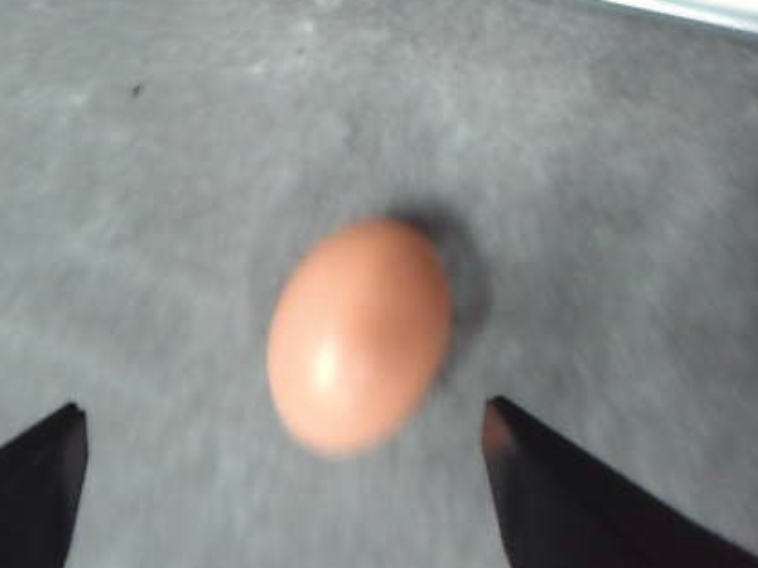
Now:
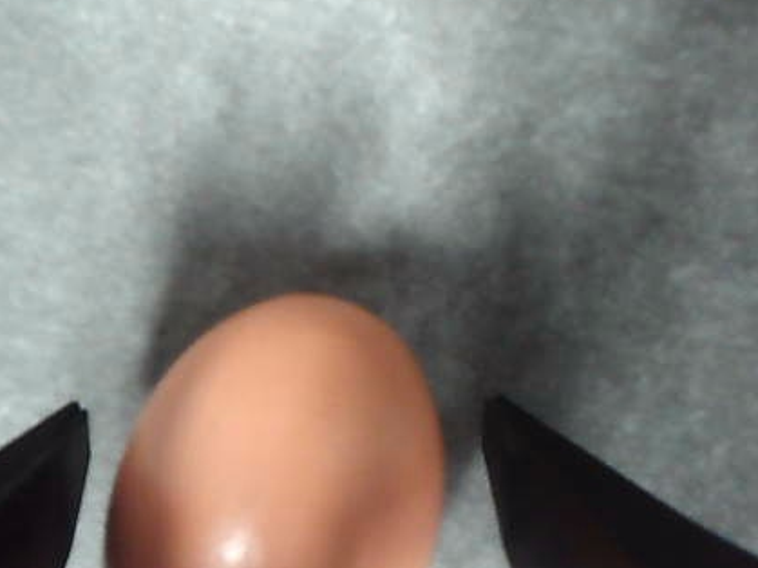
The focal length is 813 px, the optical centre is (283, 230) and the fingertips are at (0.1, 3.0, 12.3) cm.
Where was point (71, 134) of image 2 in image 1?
[261, 149]
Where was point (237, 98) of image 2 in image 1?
[356, 131]
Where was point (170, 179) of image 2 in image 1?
[316, 175]
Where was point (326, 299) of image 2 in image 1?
[391, 225]
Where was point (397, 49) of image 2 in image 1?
[446, 107]
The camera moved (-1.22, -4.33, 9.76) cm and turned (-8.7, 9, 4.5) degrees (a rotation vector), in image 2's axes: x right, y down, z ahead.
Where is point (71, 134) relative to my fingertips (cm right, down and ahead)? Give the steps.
Same point in image 1: (261, 149)
Lens distortion: small
Without the rotation = (261, 149) rotated by (8.7, -9, -4.5) degrees = (117, 26)
Shift in y = 26 - 134 = -108 px
Pixels from centre = 26 - 230 = -204 px
Depth = (focal length * move down - pixels from centre * move ahead) / shift = (813 * (-4.33) - (-204) * 9.76) / (-108) = (-3520.29 - (-1991.04)) / (-108) = -1529.25 / (-108) = 14.2 cm
Right of the camera = (x - centre x) * depth / focal length = (71 - 283) * 14.2 / 813 = -3.7 cm
Down from the camera = (y - centre y) * depth / focal length = (134 - 230) * 14.2 / 813 = -1.7 cm
Offset = (right, down, depth) - fingertips = (-3.7, -1.7, 14.2) - (0.1, 3.0, 12.3) = (-3.8, -4.7, 1.9) cm
Would closing now pinch that exact spot? no
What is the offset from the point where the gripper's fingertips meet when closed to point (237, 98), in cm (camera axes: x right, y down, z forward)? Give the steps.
Same point in image 1: (356, 131)
Lens distortion: small
Without the rotation = (356, 131) rotated by (8.7, -9, -4.5) degrees = (215, 2)
Shift in y = 2 - 98 = -96 px
Pixels from centre = 2 - 230 = -228 px
Depth = (focal length * move down - pixels from centre * move ahead) / shift = (813 * (-4.33) - (-228) * 9.76) / (-96) = (-3520.29 - (-2225.28)) / (-96) = -1295.01 / (-96) = 13.5 cm
Right of the camera = (x - centre x) * depth / focal length = (237 - 283) * 13.5 / 813 = -0.8 cm
Down from the camera = (y - centre y) * depth / focal length = (98 - 230) * 13.5 / 813 = -2.2 cm
Offset = (right, down, depth) - fingertips = (-0.8, -2.2, 13.5) - (0.1, 3.0, 12.3) = (-0.9, -5.2, 1.2) cm
Would closing now pinch that exact spot? no
